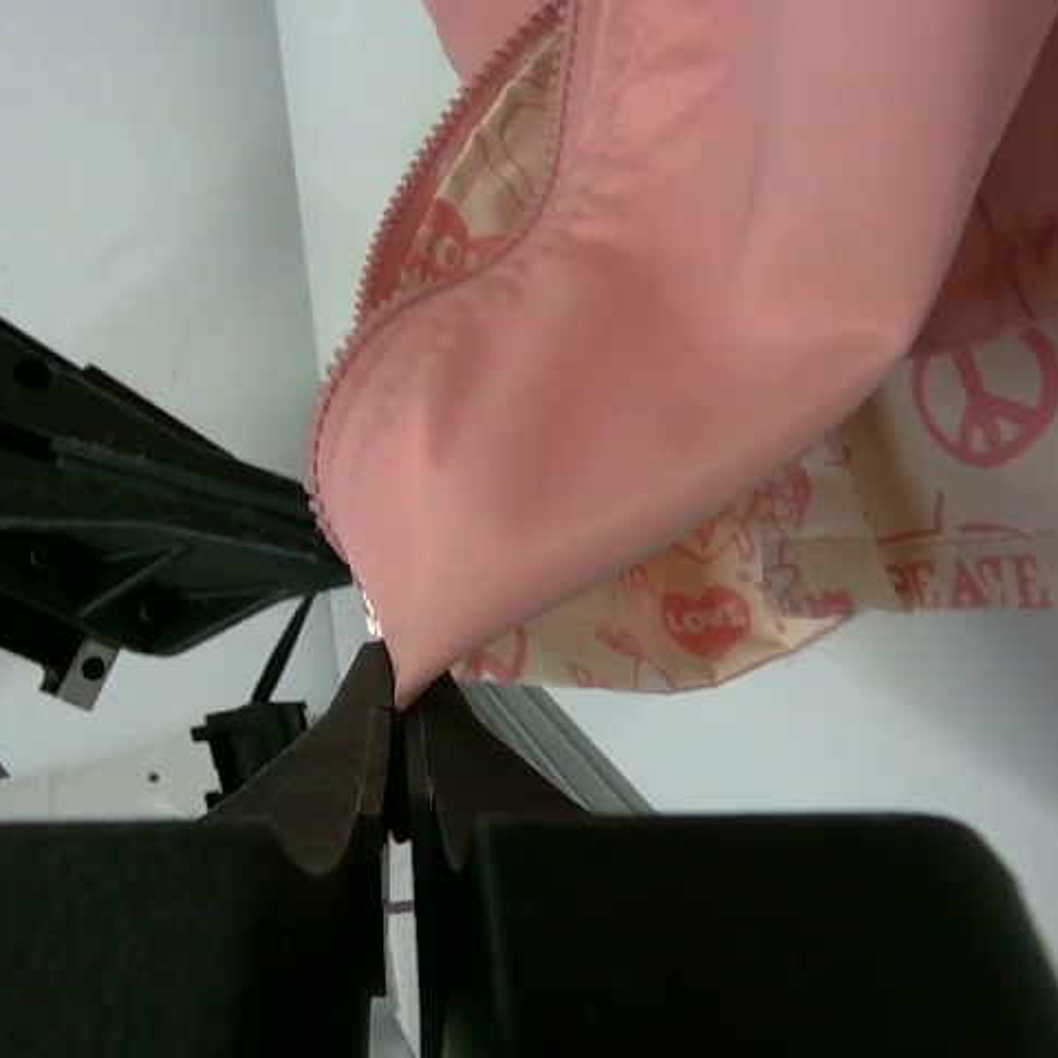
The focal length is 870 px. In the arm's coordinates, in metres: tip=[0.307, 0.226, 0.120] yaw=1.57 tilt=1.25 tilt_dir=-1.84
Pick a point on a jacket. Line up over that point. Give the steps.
Jacket: at (688, 265)
Where the gripper would land: (970, 528)
Error right in the picture ≈ 0.002 m
Error up in the picture ≈ 0.065 m
Picture right, in the arm's axes = (cos(yaw), sin(yaw)) = (cos(1.57), sin(1.57)) = (0.001, 1.000)
Picture up, in the arm's axes = (-sin(yaw), cos(yaw)) = (-1.000, 0.001)
Move = error right × picture right + error up × picture up = 0.002 × (0.001, 1.000) + 0.065 × (-1.000, 0.001) = (-0.065, 0.002) m
Target = tip + move = (0.307, 0.226) + (-0.065, 0.002) = (0.242, 0.228) m
Distance to move = √((-0.065)² + 0.002²) = 0.065 m
Lined up before the move (within 0.02 m)? 0.065 ≥ 0.02, so no
